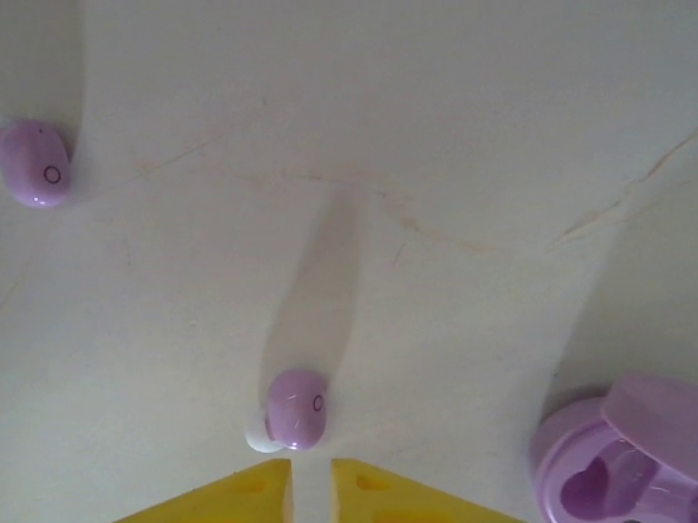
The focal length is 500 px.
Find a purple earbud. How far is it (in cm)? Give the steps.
Position in the image: (291, 420)
Opposite edges: (286, 371), (286, 447)
Size in pixels = 447 - 371 = 76 px
Actual size: about 2.0 cm
Depth = focal length * actual size / size in pixels = 500 * 2.0 / 76 = 13.2 cm
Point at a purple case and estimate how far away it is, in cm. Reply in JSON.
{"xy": [615, 458], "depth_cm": 11.7}
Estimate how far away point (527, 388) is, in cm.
13.0
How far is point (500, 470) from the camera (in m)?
0.137
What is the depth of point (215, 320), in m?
0.137
